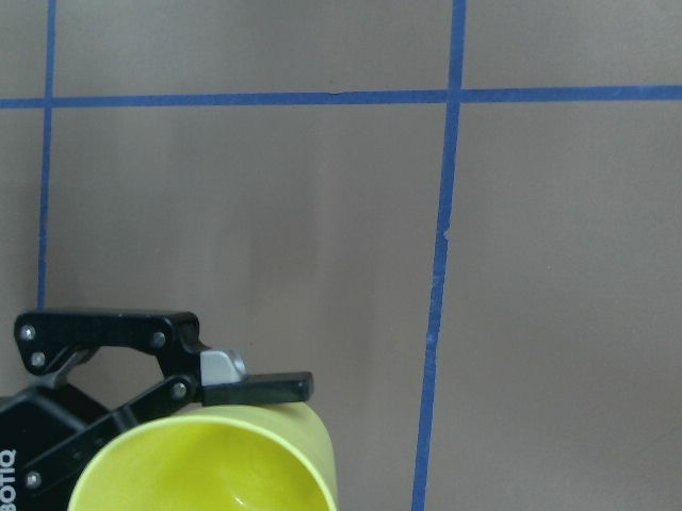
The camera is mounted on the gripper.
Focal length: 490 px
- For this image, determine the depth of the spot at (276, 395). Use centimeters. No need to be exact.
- 18 cm.
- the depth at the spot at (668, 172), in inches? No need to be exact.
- 13 in.
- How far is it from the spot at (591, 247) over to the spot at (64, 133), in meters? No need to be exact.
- 0.49 m.
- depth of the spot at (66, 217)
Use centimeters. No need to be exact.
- 49 cm.
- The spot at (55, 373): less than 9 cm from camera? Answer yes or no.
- No.
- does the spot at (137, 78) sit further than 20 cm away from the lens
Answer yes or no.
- Yes.
